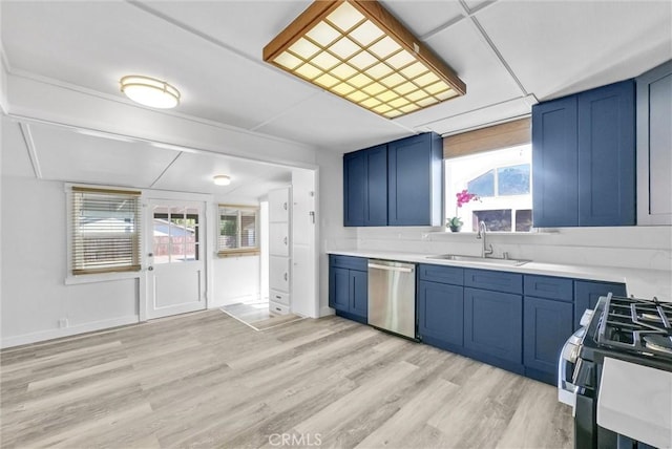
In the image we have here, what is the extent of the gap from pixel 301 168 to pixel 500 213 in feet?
8.12

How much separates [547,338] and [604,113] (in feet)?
5.98

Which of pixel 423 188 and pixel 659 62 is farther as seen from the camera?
pixel 423 188

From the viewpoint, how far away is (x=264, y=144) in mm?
3354

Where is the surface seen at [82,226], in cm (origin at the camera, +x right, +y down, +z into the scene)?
(-328, 2, 366)

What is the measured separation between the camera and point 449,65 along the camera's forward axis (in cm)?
195

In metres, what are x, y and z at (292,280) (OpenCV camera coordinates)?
(-0.68, 0.87, 4.41)

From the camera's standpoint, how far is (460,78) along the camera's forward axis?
212 cm

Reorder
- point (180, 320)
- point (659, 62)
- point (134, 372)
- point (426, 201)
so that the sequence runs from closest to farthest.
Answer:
1. point (659, 62)
2. point (134, 372)
3. point (426, 201)
4. point (180, 320)

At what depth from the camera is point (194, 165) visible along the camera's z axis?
11.8ft

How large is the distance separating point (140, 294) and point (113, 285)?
1.10 ft

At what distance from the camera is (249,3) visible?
4.62 feet

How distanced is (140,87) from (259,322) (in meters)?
3.02

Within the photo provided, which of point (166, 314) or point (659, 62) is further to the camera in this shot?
point (166, 314)

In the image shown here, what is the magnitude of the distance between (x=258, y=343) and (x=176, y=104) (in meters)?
2.48

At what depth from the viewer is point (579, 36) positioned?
1.63m

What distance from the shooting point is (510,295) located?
244 centimetres

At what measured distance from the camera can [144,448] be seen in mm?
1656

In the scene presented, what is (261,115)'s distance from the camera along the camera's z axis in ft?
9.06

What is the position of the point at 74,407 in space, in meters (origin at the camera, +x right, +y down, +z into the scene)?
(-1.90, 1.33, 2.05)

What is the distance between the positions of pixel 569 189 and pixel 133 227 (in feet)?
16.9

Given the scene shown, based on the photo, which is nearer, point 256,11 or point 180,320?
point 256,11

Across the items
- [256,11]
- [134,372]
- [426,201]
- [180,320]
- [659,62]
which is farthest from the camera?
[180,320]
